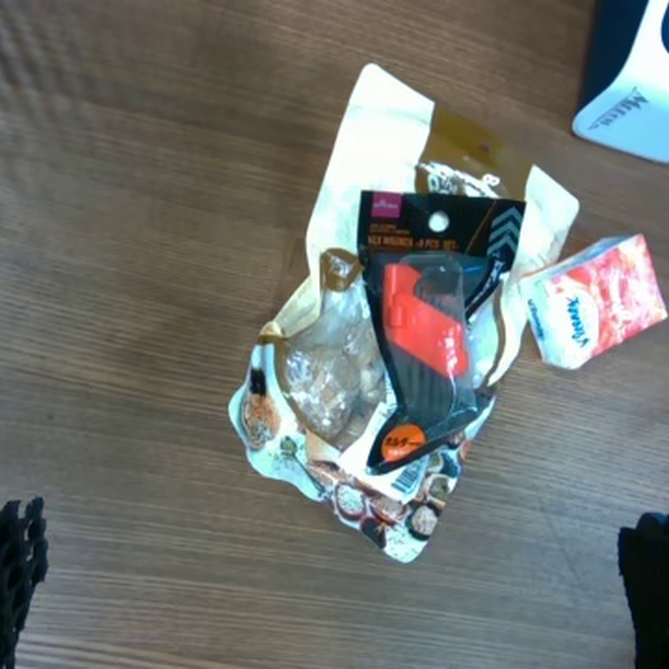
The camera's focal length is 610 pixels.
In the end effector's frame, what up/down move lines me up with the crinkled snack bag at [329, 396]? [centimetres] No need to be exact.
8 cm down.
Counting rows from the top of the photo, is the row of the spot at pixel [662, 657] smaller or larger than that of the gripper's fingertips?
Larger.
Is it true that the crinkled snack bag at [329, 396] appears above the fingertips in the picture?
Yes.
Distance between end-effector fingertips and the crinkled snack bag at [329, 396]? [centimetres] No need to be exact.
19 cm.
